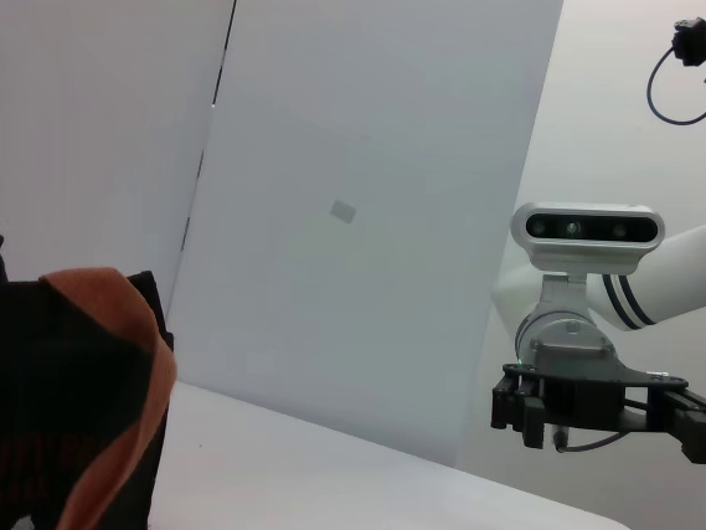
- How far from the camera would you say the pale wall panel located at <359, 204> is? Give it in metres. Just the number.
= 0.965
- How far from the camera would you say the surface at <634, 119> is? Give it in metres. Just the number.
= 2.552
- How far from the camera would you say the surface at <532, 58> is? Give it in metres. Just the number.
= 0.921
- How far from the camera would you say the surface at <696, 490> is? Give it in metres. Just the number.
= 2.682
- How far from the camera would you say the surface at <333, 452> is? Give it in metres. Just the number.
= 0.855
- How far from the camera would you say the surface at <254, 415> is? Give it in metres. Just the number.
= 0.938
